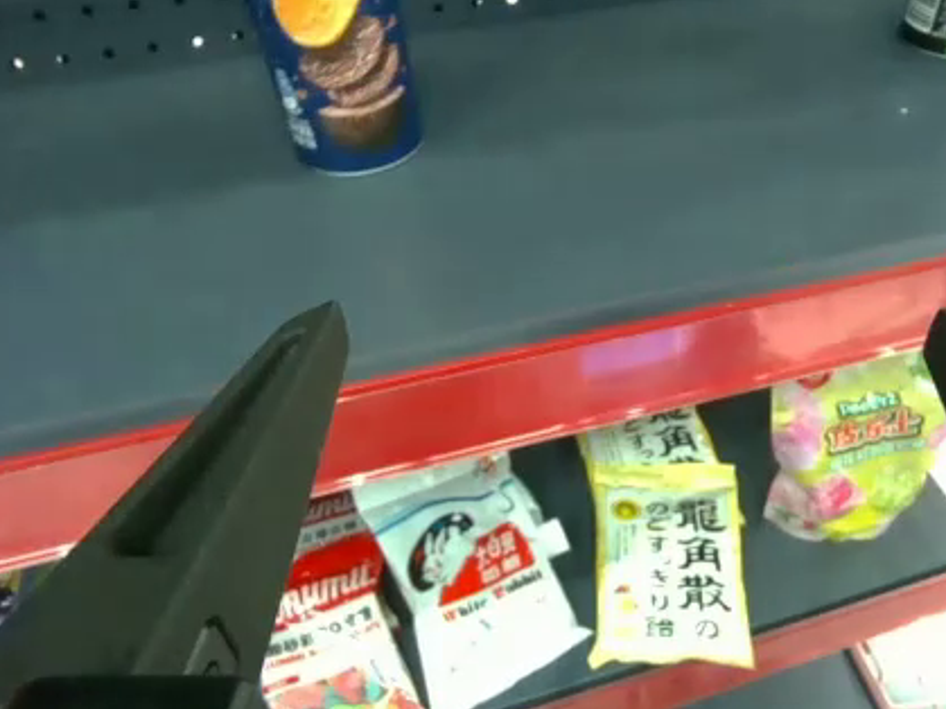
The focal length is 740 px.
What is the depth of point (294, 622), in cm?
59.1
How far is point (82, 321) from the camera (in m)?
0.300
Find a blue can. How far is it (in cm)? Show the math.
Pixel: (333, 57)
Edges: (266, 65), (404, 42)
Size in the image = √((404 - 266)² + (65 - 42)²) = 140 px
Actual size ≈ 6.3 cm
Depth = focal length × actual size / size in the image = 740 × 6.3 / 140 = 33.3 cm
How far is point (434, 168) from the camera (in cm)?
37.1
